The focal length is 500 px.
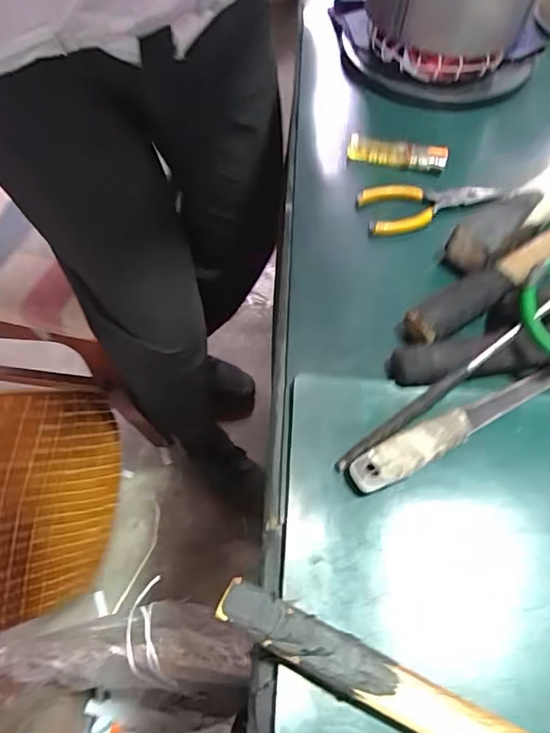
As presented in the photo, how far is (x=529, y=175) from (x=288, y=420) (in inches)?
17.85

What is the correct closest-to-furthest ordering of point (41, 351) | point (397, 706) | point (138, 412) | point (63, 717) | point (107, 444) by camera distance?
1. point (397, 706)
2. point (63, 717)
3. point (107, 444)
4. point (138, 412)
5. point (41, 351)

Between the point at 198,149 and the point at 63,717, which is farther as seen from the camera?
the point at 63,717

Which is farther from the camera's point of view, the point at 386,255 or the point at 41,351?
the point at 41,351

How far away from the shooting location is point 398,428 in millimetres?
298

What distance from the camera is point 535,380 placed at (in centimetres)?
32.5

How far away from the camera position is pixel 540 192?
1.259ft

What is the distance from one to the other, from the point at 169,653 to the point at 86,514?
38.8cm

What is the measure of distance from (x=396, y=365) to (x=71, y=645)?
17.55 inches

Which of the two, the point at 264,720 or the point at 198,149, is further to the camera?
the point at 198,149

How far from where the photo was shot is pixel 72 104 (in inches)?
18.01

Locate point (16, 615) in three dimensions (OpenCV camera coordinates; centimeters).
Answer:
(-39.0, 37.6, 75.2)

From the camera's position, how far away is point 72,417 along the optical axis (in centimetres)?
76.9

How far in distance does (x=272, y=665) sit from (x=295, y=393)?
15.2 cm

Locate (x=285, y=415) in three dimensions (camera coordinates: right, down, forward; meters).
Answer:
(0.007, 0.031, 0.318)

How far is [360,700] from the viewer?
9.01 inches

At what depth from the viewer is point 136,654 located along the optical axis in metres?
0.50

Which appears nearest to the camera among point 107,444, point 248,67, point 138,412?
point 248,67

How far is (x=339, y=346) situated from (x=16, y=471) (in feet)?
1.84

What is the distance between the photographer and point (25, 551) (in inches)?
29.34

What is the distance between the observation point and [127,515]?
100.5 cm

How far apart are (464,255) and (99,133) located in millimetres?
358

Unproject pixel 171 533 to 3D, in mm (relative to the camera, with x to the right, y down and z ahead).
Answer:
(-208, 335, 1000)
